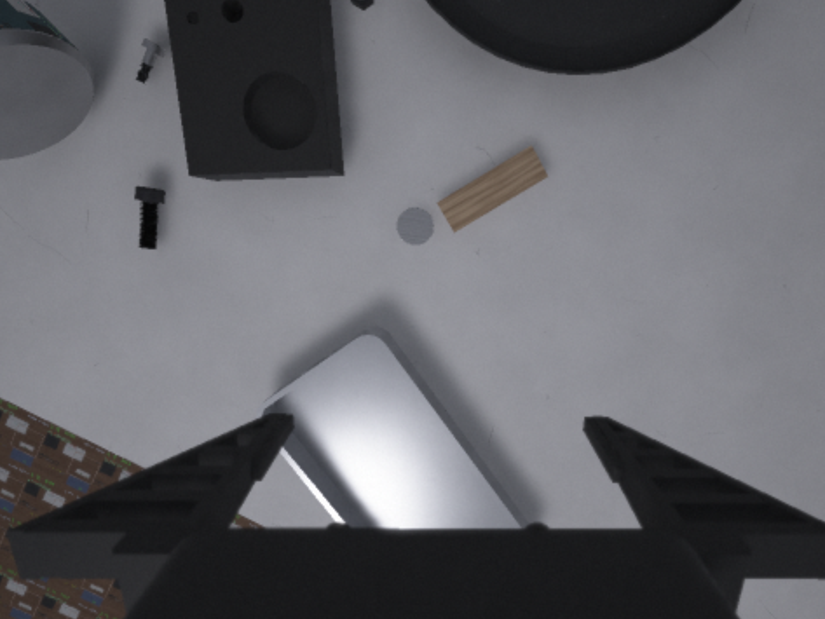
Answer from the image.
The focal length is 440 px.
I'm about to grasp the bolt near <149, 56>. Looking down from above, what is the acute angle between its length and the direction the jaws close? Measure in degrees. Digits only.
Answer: 61
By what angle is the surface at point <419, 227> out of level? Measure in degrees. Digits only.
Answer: 0
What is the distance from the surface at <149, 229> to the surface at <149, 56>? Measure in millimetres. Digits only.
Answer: 100
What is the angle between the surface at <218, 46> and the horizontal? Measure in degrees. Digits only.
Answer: 0
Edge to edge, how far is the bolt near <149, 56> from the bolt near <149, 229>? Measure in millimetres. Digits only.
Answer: 60
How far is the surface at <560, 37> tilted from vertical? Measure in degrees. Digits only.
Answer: 89
